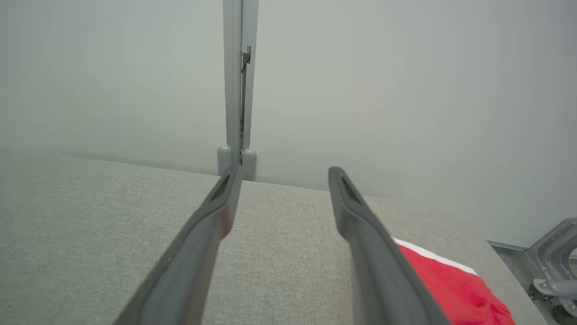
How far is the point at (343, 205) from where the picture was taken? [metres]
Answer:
Approximately 0.083 metres
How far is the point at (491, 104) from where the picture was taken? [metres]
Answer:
Approximately 0.479 metres
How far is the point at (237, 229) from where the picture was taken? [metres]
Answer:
Approximately 0.261 metres
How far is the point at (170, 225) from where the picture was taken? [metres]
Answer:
Approximately 0.251 metres
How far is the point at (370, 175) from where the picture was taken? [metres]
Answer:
Approximately 0.620 metres
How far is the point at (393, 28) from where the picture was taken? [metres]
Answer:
Approximately 0.417 metres
